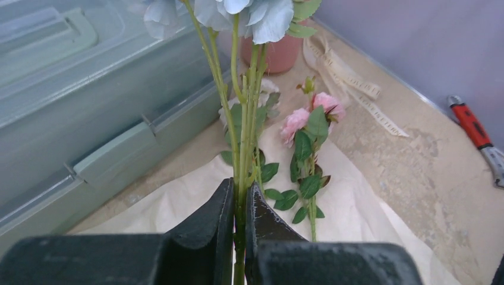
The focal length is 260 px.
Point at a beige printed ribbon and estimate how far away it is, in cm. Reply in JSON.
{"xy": [340, 77], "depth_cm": 55.4}
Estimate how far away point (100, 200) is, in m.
0.358
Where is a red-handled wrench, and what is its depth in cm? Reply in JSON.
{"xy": [471, 124], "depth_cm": 52.7}
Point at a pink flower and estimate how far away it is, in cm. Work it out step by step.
Location: (296, 120)
Edges: (283, 140), (303, 109)
Apparent size = √((303 − 283)² + (140 − 109)²) = 37 px
Actual size ≈ 6.3 cm
Distance from the camera = focal length × actual size / apparent size = 260 × 6.3 / 37 = 44.3 cm
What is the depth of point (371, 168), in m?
0.463
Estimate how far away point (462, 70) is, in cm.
52.7
